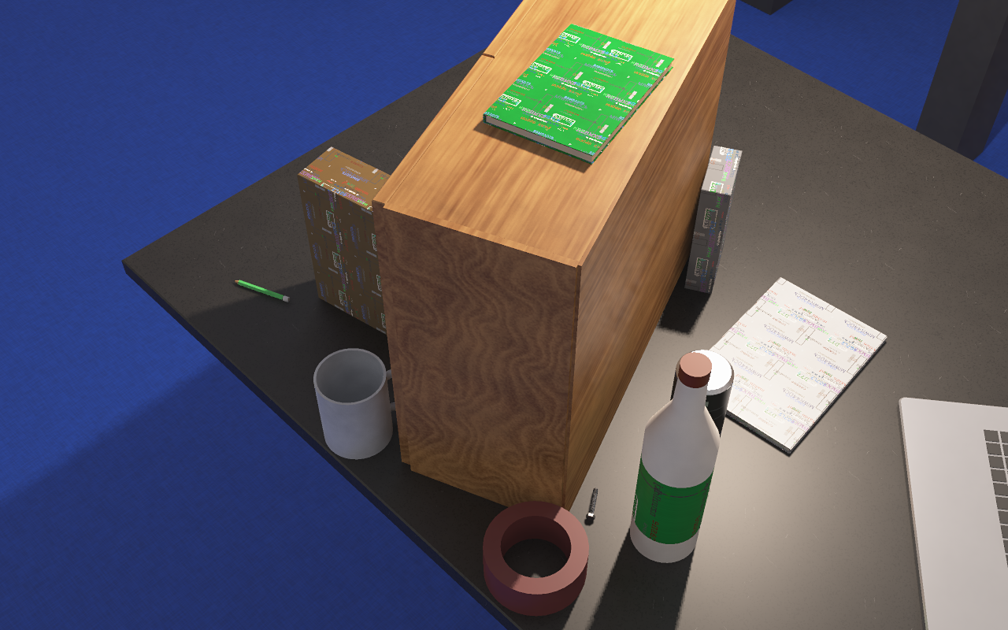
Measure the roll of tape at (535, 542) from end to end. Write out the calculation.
True size ≈ 12.3 cm
Edges: (535, 501), (535, 615)
Size in the image = 615 - 501 = 114 px
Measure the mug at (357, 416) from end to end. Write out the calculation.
True size ≈ 13.1 cm
Edges: (349, 349), (362, 458)
Size in the image = √((362 - 349)² + (458 - 349)²) = 110 px
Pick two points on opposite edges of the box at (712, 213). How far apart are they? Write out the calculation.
True size ≈ 19.5 cm
Edges: (697, 290), (726, 148)
Size in the image = √((726 - 697)² + (290 - 148)²) = 145 px
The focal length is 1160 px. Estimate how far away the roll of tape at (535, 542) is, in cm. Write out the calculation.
Distance from the camera = focal length × true size / size in the image = 1160 × 12.3 / 114 = 125.2 cm
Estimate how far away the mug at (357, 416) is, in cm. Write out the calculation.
Distance from the camera = focal length × true size / size in the image = 1160 × 13.1 / 110 = 138.1 cm
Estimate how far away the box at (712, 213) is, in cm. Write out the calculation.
Distance from the camera = focal length × true size / size in the image = 1160 × 19.5 / 145 = 156.0 cm
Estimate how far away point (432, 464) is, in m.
1.340
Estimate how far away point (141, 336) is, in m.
2.725
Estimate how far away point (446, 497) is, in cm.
134.6
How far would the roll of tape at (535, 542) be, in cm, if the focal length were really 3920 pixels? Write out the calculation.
Distance from the camera = focal length × true size / size in the image = 3920 × 12.3 / 114 = 422.9 cm
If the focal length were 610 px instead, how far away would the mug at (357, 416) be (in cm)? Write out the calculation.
Distance from the camera = focal length × true size / size in the image = 610 × 13.1 / 110 = 72.6 cm
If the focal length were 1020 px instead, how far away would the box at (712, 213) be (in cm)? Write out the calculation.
Distance from the camera = focal length × true size / size in the image = 1020 × 19.5 / 145 = 137.2 cm
